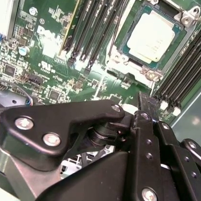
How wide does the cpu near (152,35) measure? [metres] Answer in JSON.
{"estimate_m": 0.043}
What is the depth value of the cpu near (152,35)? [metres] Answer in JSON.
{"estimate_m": 0.204}
